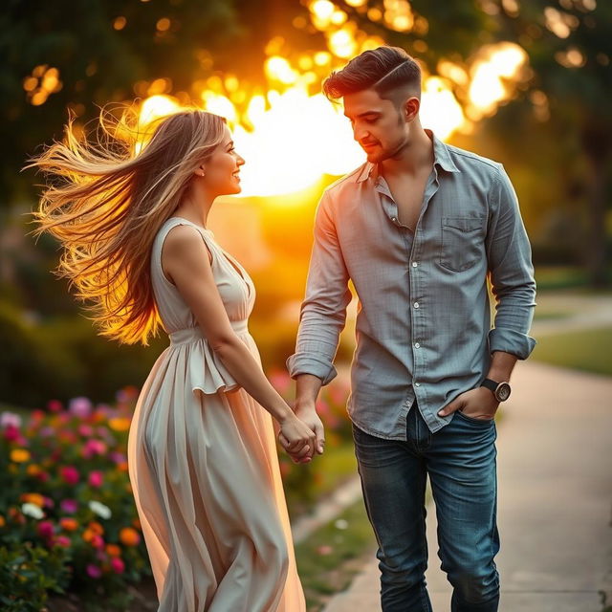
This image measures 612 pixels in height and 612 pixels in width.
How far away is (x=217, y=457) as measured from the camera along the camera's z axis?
3.02m

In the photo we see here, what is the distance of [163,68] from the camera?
7984mm

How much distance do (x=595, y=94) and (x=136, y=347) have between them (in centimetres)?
1402

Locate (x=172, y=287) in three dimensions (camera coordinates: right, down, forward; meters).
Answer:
(-0.43, -0.06, 3.05)

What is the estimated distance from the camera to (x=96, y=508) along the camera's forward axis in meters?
4.54

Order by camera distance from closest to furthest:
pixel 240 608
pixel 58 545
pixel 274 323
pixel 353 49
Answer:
pixel 240 608 → pixel 58 545 → pixel 353 49 → pixel 274 323

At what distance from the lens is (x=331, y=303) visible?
3209 millimetres

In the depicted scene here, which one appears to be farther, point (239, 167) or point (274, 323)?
point (274, 323)

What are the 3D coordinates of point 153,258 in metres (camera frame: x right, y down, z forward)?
(-0.49, -0.15, 3.05)

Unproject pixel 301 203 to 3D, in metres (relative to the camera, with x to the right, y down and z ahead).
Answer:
(-0.19, -4.56, 42.16)

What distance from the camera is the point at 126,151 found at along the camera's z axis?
3.40m

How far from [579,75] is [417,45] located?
1260 centimetres

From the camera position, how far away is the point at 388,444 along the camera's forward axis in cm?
300

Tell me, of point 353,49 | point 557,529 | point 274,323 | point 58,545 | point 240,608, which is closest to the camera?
point 240,608

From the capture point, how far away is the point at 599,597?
4.35m

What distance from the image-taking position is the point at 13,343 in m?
10.3

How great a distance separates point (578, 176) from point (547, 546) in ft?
129

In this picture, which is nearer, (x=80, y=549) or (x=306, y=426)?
(x=306, y=426)

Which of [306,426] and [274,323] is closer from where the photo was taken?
[306,426]

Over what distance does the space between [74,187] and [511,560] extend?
3057 millimetres

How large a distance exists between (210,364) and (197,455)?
0.29m

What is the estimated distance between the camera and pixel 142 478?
312 centimetres

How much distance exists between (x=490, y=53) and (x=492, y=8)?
22.3 feet
